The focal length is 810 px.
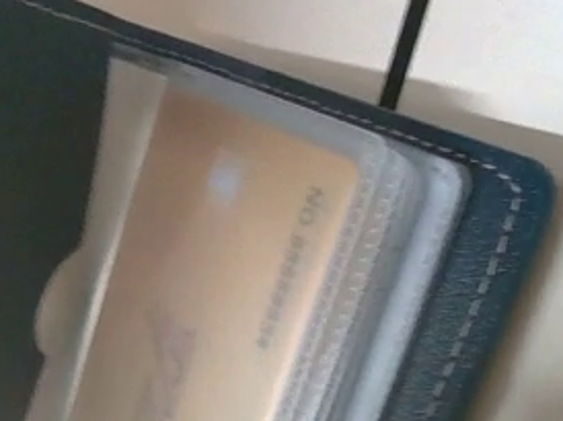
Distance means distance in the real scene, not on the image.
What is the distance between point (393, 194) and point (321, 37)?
1.71 inches

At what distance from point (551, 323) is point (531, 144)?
0.024m

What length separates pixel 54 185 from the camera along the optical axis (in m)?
0.135

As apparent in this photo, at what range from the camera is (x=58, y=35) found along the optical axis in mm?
127

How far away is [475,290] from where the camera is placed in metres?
0.106

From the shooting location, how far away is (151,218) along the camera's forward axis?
14.1 centimetres

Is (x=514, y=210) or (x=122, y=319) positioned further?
(x=122, y=319)

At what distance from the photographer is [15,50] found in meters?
0.121

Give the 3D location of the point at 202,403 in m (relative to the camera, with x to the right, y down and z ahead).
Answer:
(-0.013, 0.031, 0.127)

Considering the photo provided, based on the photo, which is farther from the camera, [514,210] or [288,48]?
[288,48]

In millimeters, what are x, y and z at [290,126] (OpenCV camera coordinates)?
(1, -12, 120)

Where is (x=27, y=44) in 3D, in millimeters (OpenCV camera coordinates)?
(-38, -25, 123)

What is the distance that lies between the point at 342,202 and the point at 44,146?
0.170 feet

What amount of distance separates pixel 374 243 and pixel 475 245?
0.042 ft

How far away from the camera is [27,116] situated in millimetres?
127

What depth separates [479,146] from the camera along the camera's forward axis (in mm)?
110

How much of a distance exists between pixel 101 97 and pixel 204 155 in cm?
2.1

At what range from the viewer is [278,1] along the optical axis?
5.79 inches

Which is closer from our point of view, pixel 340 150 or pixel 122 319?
pixel 340 150

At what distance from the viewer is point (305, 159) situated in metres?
0.117

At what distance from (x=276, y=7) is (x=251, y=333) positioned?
6.0cm
